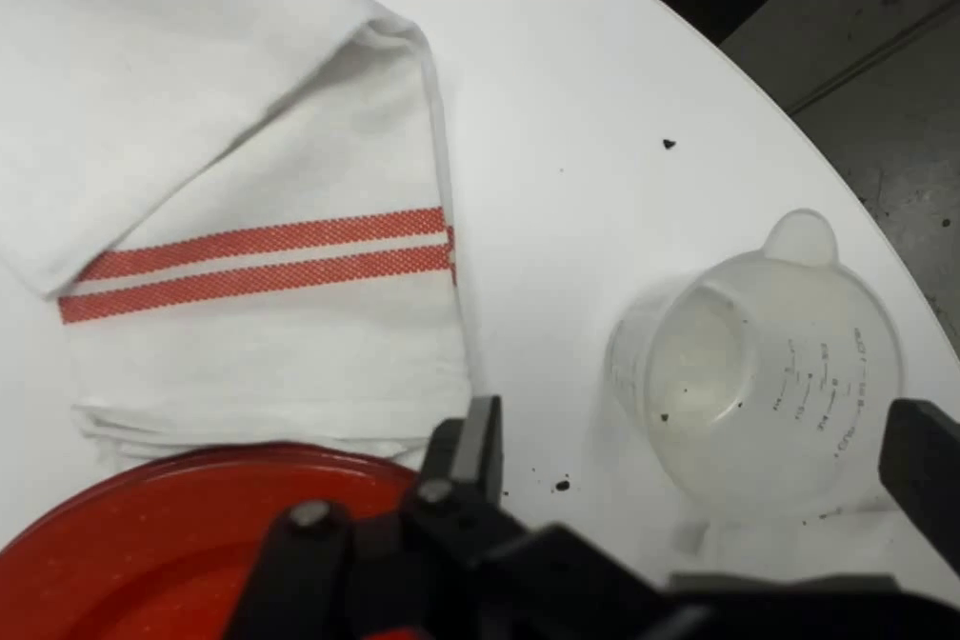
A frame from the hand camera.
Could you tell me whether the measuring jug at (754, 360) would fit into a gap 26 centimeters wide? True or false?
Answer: True
